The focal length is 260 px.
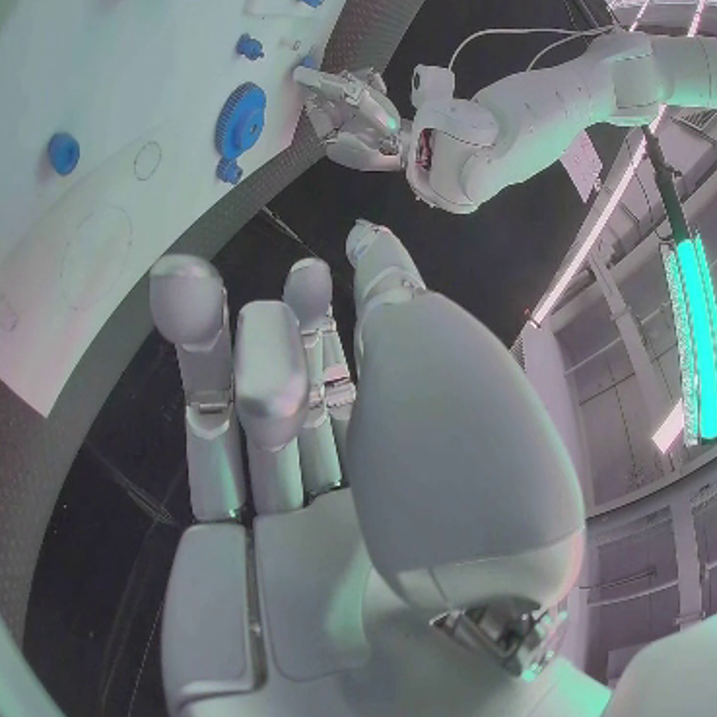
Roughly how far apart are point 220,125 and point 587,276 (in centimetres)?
332.9

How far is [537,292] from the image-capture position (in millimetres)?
1067

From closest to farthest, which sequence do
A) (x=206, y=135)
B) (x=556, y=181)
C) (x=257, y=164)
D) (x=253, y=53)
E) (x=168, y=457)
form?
(x=253, y=53), (x=206, y=135), (x=257, y=164), (x=168, y=457), (x=556, y=181)

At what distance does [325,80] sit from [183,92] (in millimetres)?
153

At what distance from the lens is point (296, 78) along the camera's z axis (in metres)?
0.22

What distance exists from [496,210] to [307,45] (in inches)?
38.23

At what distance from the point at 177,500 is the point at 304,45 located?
0.85m

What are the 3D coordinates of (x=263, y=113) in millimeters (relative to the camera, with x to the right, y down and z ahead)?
(-97, -183, 199)

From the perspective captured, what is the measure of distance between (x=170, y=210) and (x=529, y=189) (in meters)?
1.19

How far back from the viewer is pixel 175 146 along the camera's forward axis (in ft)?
0.48

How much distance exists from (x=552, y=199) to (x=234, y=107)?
122.8cm

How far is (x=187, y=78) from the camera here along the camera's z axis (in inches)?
4.47

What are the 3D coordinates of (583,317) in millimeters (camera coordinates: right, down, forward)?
(2619, -329, 2325)

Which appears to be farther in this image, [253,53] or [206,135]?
[206,135]

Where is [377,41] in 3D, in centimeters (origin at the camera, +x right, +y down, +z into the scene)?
(2.2, -48.3, 35.3)

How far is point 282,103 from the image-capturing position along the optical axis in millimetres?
252

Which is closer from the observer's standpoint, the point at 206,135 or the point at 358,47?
the point at 206,135

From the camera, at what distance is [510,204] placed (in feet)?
2.92

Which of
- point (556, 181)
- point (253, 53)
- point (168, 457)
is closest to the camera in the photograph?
point (253, 53)

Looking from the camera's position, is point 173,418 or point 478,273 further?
point 478,273

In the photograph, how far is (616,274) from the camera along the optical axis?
6.642ft

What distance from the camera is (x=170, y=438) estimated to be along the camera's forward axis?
65.1 cm

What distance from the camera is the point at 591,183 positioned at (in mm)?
788
